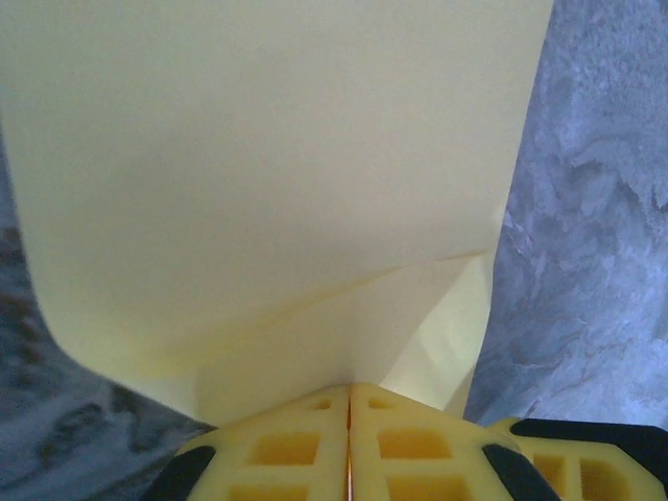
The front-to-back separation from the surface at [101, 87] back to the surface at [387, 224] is 0.036 m.
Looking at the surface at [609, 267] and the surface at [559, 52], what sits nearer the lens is the surface at [559, 52].
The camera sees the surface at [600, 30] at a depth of 0.111 m.
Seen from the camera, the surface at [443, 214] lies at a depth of 0.094 m.
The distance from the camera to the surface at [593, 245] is 0.154 m.
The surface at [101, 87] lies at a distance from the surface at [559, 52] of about 0.105 m.
